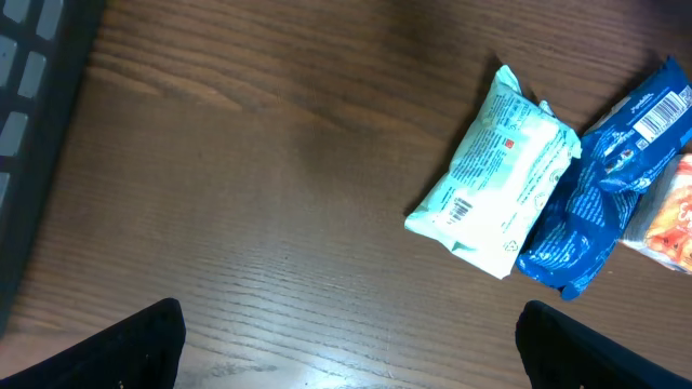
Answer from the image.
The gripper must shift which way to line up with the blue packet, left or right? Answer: Looks like right.
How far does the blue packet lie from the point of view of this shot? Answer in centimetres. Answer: It's roughly 24.4 cm from the lens.
